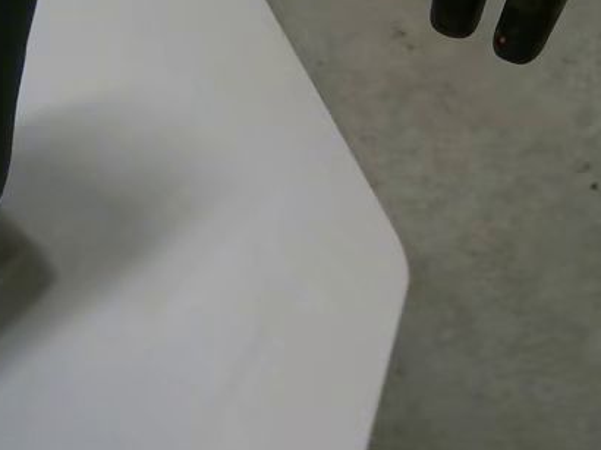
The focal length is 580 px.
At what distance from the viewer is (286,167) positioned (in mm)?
495

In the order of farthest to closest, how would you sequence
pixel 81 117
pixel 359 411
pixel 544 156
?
1. pixel 544 156
2. pixel 359 411
3. pixel 81 117

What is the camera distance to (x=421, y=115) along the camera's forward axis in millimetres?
611

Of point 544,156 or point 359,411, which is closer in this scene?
point 359,411

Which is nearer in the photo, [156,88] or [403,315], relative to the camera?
[156,88]

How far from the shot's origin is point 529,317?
26.40 inches

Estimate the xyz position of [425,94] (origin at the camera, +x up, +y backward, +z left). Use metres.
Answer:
(0.136, -0.601, -0.131)

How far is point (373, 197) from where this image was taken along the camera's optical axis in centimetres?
65.0

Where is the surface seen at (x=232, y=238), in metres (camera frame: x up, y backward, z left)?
(-0.008, -0.382, 0.045)

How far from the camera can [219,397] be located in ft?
1.008

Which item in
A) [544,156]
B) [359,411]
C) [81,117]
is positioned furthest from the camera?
[544,156]

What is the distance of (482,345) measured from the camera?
2.314 feet

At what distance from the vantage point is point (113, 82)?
349 mm

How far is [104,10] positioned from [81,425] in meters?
0.260

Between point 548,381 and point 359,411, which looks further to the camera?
point 548,381

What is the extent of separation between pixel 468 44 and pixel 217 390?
425 mm

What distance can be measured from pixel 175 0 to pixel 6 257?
11.02 inches

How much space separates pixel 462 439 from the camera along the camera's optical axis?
0.776 metres

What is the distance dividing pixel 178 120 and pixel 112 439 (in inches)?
8.50

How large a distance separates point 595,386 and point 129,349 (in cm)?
59.9

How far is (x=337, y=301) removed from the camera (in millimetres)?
473

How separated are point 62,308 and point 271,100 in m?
0.321

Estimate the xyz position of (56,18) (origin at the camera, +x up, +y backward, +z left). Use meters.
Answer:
(0.121, -0.326, 0.143)
